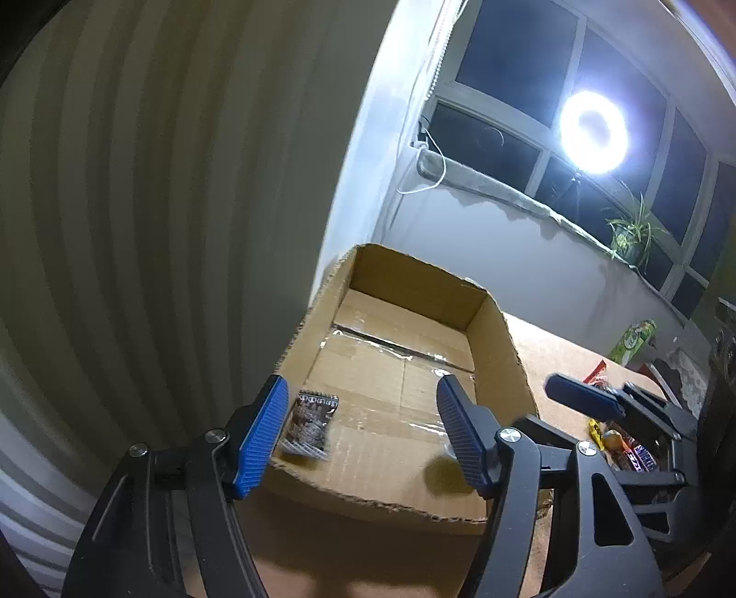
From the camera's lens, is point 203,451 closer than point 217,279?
Yes

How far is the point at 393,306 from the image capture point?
1.074 ft

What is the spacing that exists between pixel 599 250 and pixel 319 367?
96.7 centimetres

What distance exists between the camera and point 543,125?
1064mm

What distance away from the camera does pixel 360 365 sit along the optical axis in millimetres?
238

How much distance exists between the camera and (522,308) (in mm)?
832

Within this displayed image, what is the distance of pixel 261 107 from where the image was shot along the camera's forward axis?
117 mm

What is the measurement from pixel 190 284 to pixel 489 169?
61.77 inches

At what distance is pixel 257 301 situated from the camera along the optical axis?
7.19 inches

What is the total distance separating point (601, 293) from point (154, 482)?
115.1 cm

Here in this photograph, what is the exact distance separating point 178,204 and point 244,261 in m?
0.069

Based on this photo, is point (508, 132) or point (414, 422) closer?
point (414, 422)

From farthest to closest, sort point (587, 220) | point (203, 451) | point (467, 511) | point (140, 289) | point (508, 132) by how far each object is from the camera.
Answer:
1. point (508, 132)
2. point (587, 220)
3. point (140, 289)
4. point (467, 511)
5. point (203, 451)

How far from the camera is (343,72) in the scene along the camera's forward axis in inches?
3.98

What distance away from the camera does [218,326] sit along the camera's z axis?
0.677 feet

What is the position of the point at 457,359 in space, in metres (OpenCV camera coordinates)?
(0.099, 0.055, 0.279)

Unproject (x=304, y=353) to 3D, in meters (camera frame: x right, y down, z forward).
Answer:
(-0.038, 0.030, 0.181)

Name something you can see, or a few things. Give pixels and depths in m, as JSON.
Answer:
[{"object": "small dark foil packet", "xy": [309, 424], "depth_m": 0.163}, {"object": "cardboard box", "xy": [502, 343], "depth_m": 0.244}]
